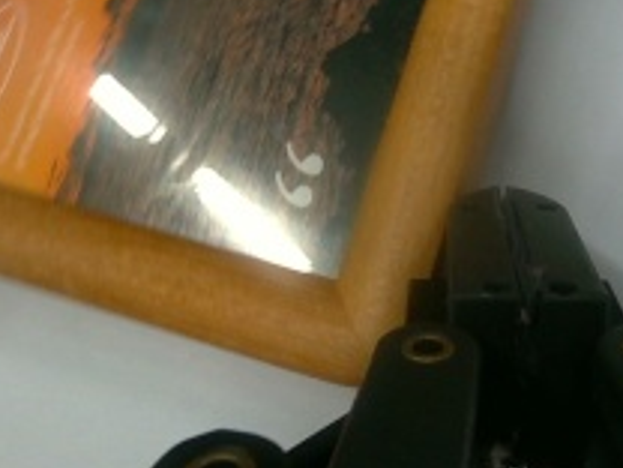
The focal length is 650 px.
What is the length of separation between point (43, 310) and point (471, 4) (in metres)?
0.10

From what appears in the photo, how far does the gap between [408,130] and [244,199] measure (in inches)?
1.61

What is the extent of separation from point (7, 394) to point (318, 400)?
64 mm

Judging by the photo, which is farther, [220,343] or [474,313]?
[220,343]

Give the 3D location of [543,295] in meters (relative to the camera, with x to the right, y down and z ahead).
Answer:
(0.027, 0.007, 0.073)

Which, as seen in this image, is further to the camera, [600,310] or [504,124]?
[504,124]

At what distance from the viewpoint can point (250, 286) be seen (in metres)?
0.12

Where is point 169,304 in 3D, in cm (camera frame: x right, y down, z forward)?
(-2.5, 1.3, 12.8)

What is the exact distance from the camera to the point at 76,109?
0.15m

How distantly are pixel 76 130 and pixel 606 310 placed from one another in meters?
0.12

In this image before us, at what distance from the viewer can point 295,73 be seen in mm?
119

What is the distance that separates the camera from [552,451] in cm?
7.6

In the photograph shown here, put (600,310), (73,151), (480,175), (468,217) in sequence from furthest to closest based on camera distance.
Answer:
1. (73,151)
2. (480,175)
3. (468,217)
4. (600,310)

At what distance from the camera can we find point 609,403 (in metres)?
0.07

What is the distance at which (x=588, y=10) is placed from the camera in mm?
138

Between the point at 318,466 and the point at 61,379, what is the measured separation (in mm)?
76

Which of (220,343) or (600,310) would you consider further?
(220,343)

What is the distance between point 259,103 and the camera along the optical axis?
0.12 metres

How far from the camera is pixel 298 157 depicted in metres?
0.11

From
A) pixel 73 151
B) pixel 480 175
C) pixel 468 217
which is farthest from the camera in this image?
pixel 73 151

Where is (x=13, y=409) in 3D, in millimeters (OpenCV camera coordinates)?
(-51, 31, 128)

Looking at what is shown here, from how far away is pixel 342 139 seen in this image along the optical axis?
4.35 inches
